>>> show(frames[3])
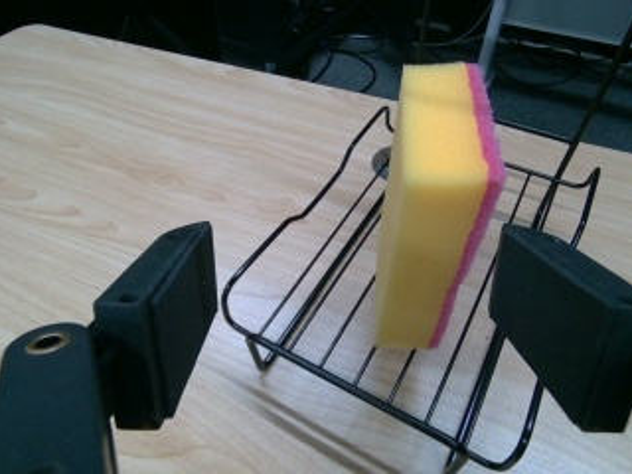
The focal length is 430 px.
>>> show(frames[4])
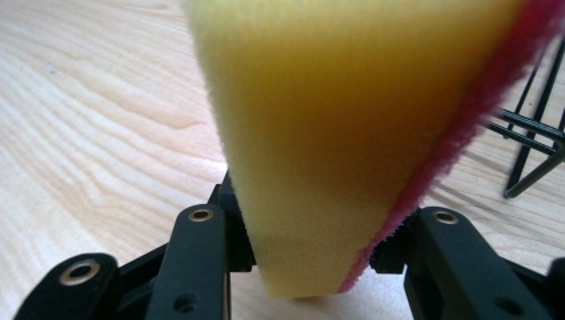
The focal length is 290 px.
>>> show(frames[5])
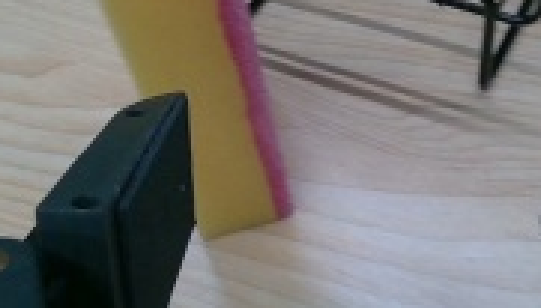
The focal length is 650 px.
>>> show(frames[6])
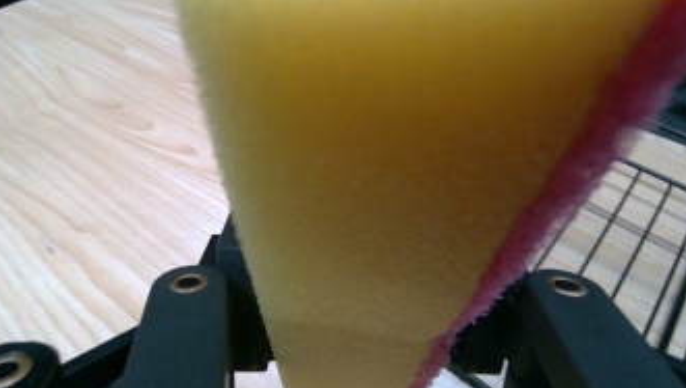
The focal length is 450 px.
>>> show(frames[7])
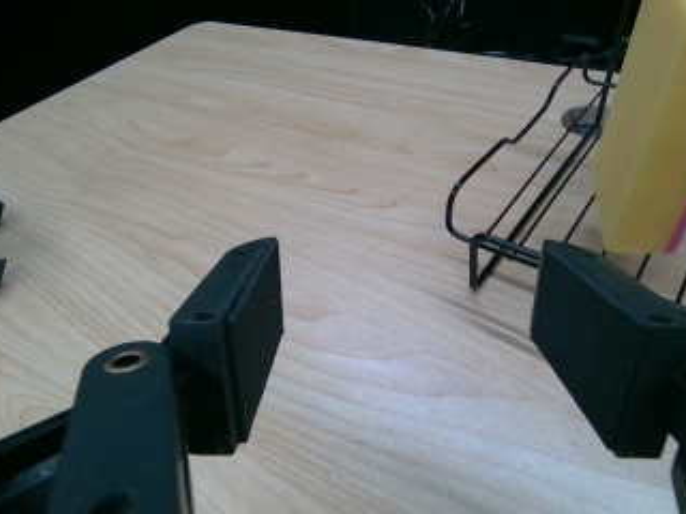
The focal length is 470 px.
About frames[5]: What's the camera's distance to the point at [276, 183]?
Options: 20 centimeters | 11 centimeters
20 centimeters
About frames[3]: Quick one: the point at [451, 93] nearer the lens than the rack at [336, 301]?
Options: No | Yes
Yes
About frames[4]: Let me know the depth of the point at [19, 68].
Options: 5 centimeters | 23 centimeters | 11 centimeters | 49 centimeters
23 centimeters
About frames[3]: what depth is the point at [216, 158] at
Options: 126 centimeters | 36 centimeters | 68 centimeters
36 centimeters
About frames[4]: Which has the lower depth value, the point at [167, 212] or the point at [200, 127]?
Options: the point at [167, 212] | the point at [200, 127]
the point at [167, 212]
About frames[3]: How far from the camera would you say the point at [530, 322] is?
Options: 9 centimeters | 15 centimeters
9 centimeters
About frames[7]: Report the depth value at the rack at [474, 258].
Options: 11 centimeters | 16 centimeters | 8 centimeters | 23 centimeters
23 centimeters
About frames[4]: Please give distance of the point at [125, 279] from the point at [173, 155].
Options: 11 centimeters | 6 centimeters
11 centimeters
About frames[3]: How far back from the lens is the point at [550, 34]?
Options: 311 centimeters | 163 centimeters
163 centimeters
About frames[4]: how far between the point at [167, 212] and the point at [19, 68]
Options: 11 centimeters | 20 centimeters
20 centimeters
